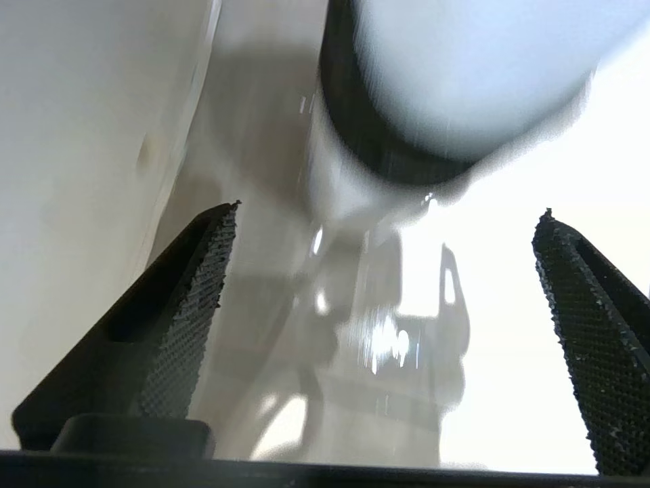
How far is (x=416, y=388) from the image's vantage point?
10.81 inches

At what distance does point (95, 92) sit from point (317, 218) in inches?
5.85

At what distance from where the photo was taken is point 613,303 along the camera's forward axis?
8.0 centimetres

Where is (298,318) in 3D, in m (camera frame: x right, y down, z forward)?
(-0.016, 0.047, 0.273)

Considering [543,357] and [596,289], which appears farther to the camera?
[543,357]

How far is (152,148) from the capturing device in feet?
0.86

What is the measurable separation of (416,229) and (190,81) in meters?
0.17

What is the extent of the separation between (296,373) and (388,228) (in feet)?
0.36

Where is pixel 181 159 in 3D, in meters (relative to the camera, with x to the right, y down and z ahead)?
(-0.088, -0.052, 0.271)

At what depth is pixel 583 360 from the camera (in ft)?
0.28

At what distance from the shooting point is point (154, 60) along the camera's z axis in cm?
26.7

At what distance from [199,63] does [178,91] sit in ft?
0.08

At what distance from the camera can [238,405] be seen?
0.27 m

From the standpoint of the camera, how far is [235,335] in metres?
0.27

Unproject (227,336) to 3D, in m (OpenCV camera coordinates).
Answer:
(-0.059, 0.057, 0.269)

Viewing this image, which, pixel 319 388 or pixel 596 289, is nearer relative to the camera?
pixel 596 289

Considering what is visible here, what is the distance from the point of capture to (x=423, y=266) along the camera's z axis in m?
0.28

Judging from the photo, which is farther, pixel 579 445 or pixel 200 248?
pixel 579 445

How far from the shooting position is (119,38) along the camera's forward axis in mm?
263

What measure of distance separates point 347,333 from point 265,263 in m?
0.07

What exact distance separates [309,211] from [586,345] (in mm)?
209
